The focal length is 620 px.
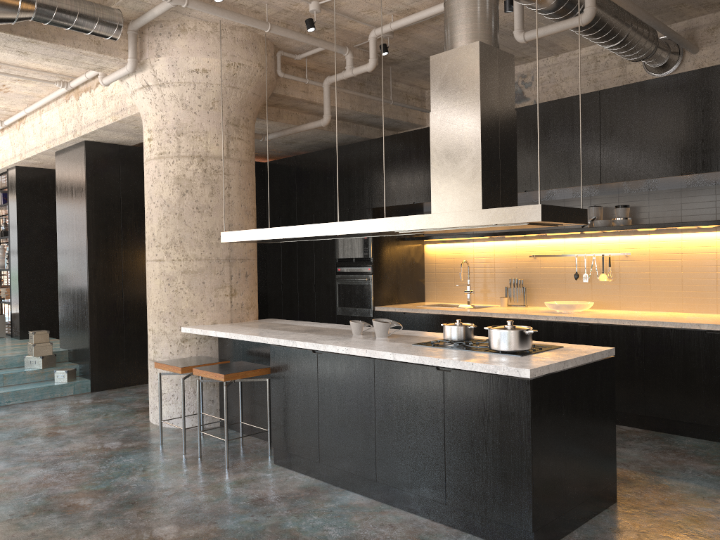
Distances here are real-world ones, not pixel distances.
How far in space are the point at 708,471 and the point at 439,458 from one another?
85.2 inches

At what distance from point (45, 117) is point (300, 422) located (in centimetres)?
591

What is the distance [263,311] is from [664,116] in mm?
5961

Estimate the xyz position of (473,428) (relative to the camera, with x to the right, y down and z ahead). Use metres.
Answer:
(0.61, 0.86, 3.37)

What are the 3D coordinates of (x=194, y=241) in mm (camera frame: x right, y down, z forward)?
(-1523, -262, 5734)

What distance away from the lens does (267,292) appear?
30.5 feet

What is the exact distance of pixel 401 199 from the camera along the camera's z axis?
290 inches

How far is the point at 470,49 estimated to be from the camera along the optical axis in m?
3.68

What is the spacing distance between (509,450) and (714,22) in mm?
4945

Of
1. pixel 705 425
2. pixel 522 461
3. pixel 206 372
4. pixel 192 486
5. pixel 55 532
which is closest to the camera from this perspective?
pixel 522 461

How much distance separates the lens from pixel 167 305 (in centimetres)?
578

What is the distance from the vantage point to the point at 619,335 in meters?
5.56

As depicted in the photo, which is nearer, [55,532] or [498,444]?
[498,444]

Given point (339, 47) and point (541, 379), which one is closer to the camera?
point (541, 379)

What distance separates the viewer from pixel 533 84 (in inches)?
285

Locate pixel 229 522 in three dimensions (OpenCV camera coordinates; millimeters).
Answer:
(-761, 1470, 3637)

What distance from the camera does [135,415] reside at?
6300 mm

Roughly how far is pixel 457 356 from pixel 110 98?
4953 mm

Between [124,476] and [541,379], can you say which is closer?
[541,379]

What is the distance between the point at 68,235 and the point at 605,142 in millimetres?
6341

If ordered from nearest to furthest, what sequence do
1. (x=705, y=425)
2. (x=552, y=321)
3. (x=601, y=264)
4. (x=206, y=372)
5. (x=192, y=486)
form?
(x=192, y=486) → (x=206, y=372) → (x=705, y=425) → (x=552, y=321) → (x=601, y=264)

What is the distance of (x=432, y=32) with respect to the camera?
6261 millimetres

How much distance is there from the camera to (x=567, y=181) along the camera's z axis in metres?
5.87
